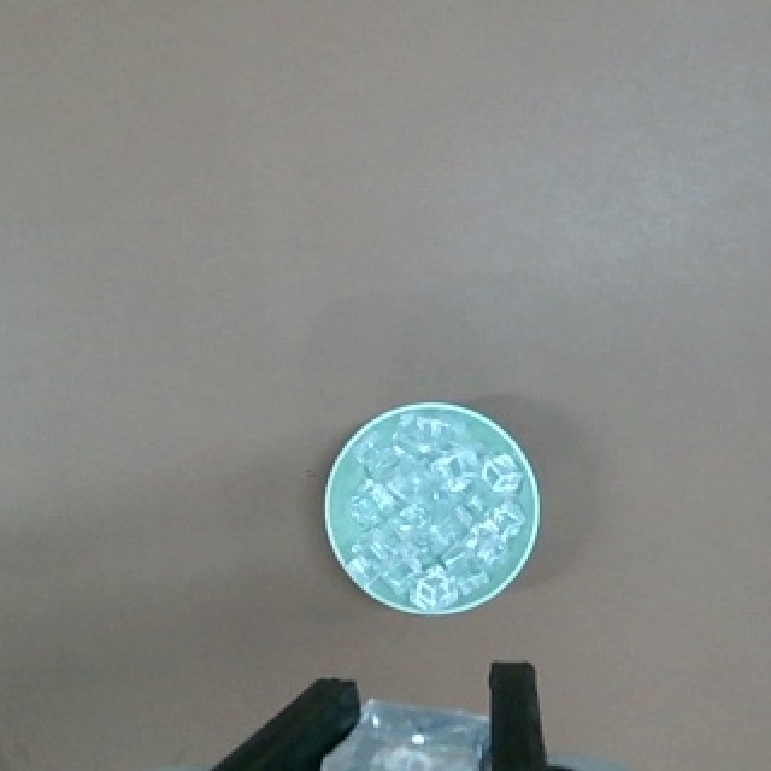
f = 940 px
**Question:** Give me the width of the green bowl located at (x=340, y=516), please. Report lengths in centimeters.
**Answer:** Close to 14 centimeters.

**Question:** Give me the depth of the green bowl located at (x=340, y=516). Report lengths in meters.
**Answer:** 0.60 meters from the camera.

